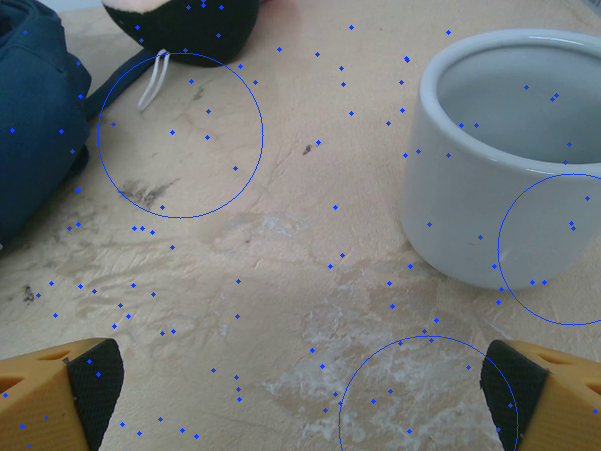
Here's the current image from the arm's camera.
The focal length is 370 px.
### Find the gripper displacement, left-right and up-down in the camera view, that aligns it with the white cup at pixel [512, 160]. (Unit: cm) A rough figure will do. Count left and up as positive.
[-6, 4]

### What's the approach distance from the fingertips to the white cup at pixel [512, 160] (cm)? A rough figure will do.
3

